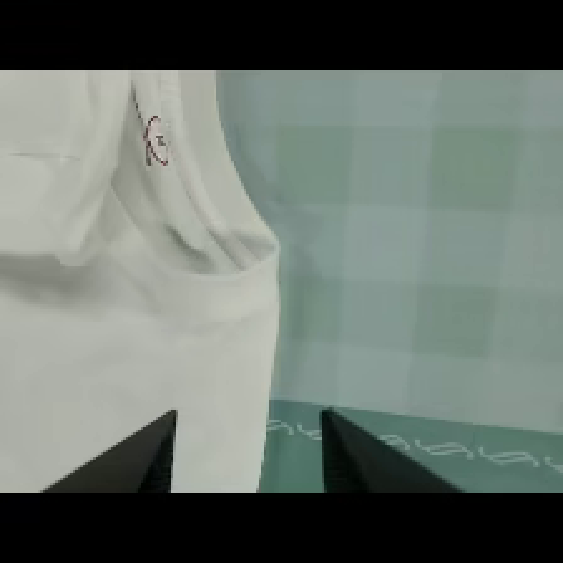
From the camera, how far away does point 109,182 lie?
34.6 centimetres

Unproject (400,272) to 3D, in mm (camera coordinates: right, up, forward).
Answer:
(87, 23, 321)

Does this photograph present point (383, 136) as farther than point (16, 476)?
No

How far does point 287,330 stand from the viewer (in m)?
0.348

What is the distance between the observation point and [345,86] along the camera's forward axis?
29.8cm

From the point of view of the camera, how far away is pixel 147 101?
32.2cm

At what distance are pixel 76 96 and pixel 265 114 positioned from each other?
4.36 inches

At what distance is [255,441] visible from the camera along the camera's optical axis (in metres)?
0.375

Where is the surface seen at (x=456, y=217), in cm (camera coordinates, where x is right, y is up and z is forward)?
(11.2, 5.1, 30.5)

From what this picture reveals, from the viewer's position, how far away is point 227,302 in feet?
1.156

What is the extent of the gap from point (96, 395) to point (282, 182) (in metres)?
0.195

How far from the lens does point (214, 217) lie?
0.338m

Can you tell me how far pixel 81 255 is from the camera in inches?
14.42

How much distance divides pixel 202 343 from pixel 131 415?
7.7 cm

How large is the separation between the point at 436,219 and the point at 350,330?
0.078 meters

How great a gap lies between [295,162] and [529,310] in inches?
5.87

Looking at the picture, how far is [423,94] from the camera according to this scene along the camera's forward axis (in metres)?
0.290

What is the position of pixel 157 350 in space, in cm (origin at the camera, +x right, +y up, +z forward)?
(-5.7, -2.4, 37.5)

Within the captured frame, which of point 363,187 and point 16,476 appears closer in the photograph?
point 363,187
